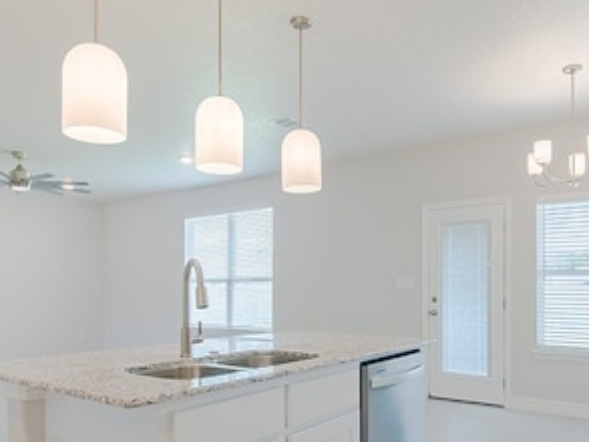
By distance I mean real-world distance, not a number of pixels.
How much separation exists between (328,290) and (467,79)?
319cm

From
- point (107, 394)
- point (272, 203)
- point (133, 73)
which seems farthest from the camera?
point (272, 203)

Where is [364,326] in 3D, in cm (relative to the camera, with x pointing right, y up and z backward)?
(82, -123, -597)

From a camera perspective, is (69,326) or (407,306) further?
(69,326)

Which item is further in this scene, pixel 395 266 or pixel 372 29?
pixel 395 266

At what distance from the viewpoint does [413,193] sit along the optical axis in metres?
5.73

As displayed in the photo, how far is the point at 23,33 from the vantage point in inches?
130

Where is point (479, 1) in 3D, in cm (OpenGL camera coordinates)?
(96, 110, -285)

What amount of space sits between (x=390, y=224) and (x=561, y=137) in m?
1.88

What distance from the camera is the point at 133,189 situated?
326 inches

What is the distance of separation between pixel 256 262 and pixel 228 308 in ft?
3.00

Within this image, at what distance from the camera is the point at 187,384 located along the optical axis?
1535 millimetres

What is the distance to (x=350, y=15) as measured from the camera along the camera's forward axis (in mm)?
3024

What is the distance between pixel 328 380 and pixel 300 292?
15.0ft

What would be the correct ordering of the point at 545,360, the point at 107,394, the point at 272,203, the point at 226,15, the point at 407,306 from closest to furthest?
the point at 107,394 < the point at 226,15 < the point at 545,360 < the point at 407,306 < the point at 272,203

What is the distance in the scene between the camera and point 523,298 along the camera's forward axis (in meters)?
4.86

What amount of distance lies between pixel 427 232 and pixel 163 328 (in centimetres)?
478

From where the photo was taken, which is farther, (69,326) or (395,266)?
(69,326)

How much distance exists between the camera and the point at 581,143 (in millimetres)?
4732

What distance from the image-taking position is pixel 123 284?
9022 millimetres

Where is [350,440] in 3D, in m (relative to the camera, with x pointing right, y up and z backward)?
(0.25, -0.95, -2.18)

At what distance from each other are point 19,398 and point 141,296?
7.13m

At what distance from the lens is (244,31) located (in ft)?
10.5
